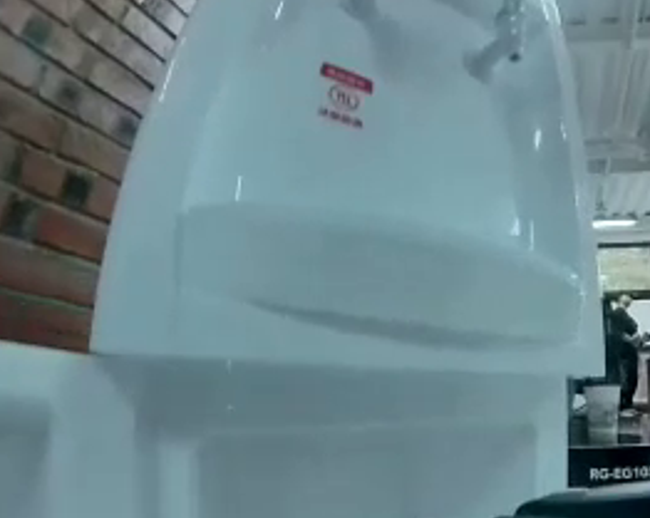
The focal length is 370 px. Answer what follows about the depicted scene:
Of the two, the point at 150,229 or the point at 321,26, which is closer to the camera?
the point at 150,229

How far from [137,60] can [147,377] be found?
2.024ft

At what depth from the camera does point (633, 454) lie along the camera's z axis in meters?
0.325

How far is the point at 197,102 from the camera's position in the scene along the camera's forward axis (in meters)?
0.163

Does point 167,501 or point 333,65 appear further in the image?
point 333,65

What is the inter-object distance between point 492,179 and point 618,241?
4.868 metres

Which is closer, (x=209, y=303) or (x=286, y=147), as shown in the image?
(x=209, y=303)

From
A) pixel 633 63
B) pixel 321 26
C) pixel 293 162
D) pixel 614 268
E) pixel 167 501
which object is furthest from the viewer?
pixel 614 268

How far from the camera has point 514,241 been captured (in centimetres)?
23.7

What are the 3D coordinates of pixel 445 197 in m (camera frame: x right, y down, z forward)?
(0.073, -0.041, 0.227)

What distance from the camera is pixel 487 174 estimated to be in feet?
0.806

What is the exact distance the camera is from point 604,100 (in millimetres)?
2549

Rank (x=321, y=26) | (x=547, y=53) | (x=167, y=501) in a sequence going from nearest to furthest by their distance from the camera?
(x=167, y=501), (x=321, y=26), (x=547, y=53)

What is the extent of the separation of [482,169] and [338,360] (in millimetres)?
177

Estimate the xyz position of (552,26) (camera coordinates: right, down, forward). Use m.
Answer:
(0.198, -0.237, 0.297)

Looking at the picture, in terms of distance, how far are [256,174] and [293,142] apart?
1.13 inches

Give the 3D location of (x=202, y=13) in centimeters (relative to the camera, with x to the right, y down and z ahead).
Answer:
(-6.3, -11.6, 17.2)

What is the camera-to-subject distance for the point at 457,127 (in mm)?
247

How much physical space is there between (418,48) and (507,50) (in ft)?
0.218

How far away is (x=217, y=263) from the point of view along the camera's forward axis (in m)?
0.140

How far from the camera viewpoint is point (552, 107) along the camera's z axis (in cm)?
27.6

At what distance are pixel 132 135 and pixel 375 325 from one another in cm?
56.7

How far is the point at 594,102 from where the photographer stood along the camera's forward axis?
261.2cm
